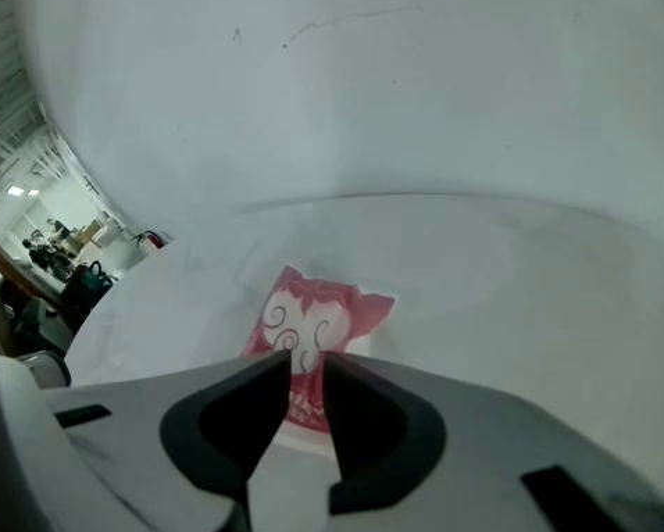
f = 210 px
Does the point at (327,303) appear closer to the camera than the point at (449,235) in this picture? Yes
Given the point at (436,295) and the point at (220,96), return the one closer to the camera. Looks like the point at (436,295).
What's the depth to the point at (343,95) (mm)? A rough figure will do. Around 161 millimeters.
